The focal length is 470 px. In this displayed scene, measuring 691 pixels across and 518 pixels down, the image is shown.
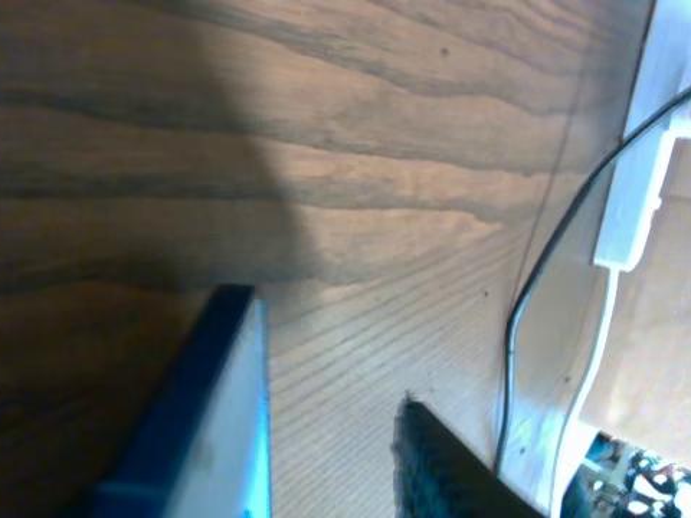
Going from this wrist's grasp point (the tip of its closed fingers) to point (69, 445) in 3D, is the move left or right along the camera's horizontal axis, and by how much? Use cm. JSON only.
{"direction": "left", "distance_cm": 3.6}

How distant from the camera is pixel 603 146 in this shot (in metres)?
0.321

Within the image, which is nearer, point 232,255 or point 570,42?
point 232,255

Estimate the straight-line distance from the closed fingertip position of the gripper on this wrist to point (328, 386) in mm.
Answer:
36

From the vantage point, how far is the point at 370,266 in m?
0.132

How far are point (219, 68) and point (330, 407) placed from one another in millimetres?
96

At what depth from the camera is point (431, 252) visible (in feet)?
0.524

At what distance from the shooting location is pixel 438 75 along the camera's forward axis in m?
0.135

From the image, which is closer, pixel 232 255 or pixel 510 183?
pixel 232 255

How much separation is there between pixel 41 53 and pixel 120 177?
1.9 centimetres

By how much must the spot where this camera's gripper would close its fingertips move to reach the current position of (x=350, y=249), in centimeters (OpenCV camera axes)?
(1.0, -3.6, 2.7)

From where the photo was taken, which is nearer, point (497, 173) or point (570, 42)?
point (497, 173)

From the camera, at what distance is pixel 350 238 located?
12.1 cm

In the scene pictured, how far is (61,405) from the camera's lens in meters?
0.070

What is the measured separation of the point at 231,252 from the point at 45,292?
0.112ft

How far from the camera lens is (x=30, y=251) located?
61 millimetres

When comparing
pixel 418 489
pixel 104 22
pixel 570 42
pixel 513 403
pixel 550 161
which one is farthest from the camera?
pixel 513 403

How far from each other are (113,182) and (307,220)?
0.046 m

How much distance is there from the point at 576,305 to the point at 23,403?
399 millimetres

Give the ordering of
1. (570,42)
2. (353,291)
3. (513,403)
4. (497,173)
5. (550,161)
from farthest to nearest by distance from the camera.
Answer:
(513,403) > (550,161) > (570,42) > (497,173) > (353,291)

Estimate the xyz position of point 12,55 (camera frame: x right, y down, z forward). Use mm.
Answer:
(-41, -25, 54)

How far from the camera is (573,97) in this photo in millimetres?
242

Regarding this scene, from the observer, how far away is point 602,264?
0.379 meters

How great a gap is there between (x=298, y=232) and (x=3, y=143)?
0.196 ft

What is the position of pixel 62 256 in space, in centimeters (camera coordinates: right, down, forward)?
(-4.1, 0.0, 6.5)

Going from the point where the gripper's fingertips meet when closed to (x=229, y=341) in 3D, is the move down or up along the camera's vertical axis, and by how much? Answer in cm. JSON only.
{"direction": "up", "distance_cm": 2.1}

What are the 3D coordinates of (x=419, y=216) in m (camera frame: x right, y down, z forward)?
(0.022, -0.013, 0.147)
